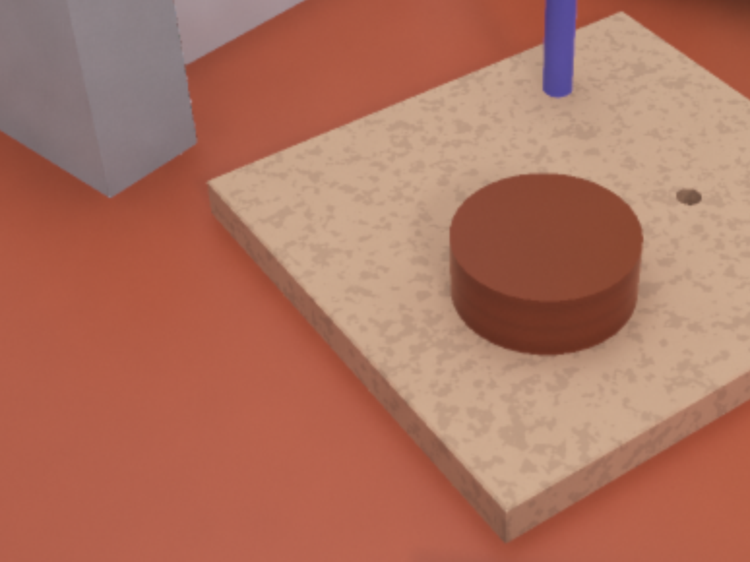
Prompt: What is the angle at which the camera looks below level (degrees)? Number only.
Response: 43

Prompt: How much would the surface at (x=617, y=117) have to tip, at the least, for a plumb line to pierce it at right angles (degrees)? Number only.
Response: 0

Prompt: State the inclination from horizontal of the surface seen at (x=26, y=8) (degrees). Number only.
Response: 90

